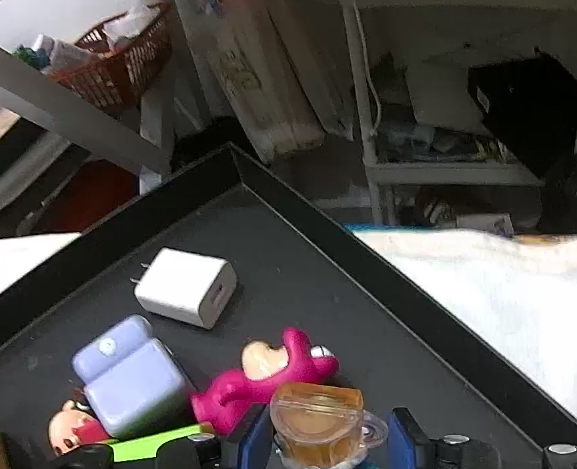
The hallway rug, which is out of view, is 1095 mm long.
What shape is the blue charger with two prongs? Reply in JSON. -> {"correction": "the charger is white, not blue", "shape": "boxy"}
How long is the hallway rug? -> The hallway rug is 1095 mm long.
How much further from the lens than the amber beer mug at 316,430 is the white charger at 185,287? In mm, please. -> Approx. 136 millimetres.
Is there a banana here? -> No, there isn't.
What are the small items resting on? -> A black tray
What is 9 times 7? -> 9 times 7 is 63.
